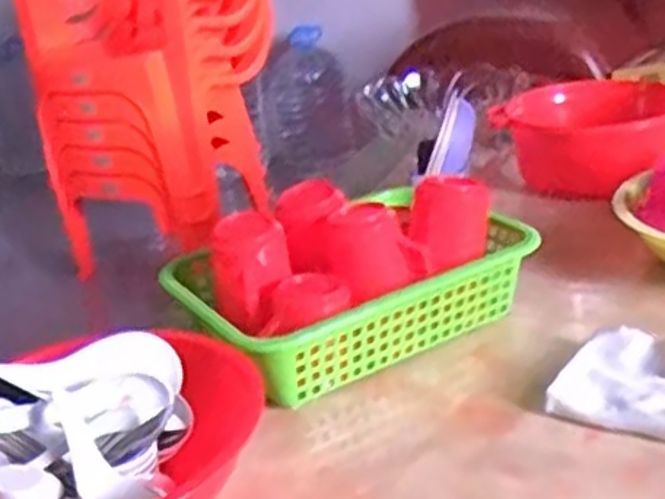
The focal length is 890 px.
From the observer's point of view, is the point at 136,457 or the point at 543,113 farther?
the point at 543,113

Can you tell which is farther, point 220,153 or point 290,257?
point 220,153

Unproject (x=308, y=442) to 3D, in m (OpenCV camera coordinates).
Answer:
(-0.019, 0.150, 0.694)

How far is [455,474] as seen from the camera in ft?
2.04

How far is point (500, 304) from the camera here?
798mm

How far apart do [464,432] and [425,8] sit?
194.3 cm

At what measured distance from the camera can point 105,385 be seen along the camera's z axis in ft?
2.11

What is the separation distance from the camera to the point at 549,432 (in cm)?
65.0

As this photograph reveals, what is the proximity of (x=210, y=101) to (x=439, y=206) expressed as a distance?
1.42 m

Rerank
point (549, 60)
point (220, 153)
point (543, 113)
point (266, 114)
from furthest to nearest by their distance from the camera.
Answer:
point (266, 114)
point (220, 153)
point (549, 60)
point (543, 113)

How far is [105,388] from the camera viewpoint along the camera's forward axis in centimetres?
64.3

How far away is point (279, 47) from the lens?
275.4 cm

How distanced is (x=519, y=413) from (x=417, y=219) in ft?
0.66

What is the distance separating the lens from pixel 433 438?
2.199 ft

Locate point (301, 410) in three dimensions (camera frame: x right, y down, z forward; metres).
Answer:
(-0.026, 0.131, 0.725)

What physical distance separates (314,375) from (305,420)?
1.55 inches

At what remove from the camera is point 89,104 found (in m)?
2.02

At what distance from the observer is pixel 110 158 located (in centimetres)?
214.3

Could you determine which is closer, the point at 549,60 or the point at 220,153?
the point at 549,60

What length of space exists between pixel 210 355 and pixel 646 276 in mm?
454

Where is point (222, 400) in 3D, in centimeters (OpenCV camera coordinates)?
(-7.8, 10.6, 62.6)

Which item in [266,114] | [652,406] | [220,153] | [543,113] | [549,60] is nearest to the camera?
[652,406]

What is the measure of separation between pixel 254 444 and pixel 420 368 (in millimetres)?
162
